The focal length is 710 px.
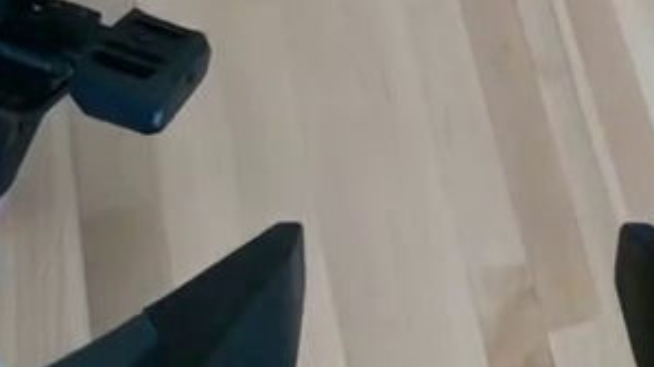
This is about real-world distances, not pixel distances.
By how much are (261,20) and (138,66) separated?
25.1cm

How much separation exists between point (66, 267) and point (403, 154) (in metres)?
0.226

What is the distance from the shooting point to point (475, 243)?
48.2 centimetres

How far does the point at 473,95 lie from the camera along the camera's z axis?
514 mm

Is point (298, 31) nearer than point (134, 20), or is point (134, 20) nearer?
point (134, 20)

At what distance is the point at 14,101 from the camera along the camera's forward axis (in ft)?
0.885

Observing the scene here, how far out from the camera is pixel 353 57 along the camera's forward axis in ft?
1.646

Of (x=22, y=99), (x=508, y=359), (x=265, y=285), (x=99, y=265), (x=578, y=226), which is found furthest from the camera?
(x=578, y=226)

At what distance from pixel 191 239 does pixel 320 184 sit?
0.293 ft

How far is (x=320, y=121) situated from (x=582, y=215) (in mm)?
204

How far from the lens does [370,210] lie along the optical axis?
472 mm

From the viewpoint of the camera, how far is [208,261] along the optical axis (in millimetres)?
441

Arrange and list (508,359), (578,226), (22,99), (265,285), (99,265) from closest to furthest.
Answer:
1. (265,285)
2. (22,99)
3. (99,265)
4. (508,359)
5. (578,226)

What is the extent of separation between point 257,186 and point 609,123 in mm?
279

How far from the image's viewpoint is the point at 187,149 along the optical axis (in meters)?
0.458

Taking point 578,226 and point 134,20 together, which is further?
point 578,226

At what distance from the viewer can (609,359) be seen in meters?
0.480

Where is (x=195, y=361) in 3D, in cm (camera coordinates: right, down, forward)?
(-1.2, 1.7, 6.9)

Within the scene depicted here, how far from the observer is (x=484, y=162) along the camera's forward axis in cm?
50.1

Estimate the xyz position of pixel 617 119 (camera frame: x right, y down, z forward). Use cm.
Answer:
(23.0, -5.1, 53.8)

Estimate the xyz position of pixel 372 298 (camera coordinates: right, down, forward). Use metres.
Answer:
(0.031, 0.073, 0.457)

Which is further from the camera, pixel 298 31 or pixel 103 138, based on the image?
pixel 298 31

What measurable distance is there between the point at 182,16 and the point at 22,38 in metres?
0.226
